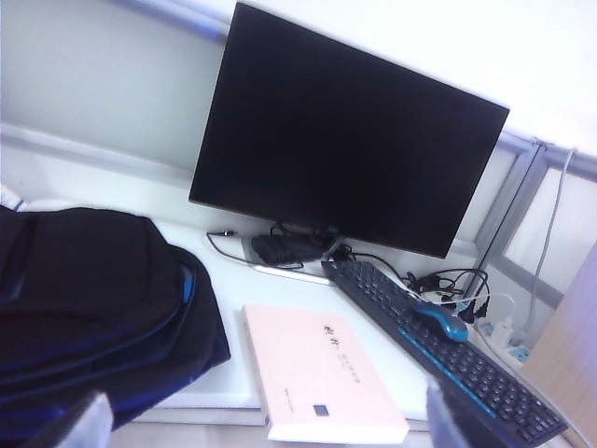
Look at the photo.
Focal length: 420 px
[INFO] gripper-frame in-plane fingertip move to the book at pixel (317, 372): Right: 2.0 cm and down: 31.7 cm
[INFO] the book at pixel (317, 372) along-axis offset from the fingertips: 29.0 cm
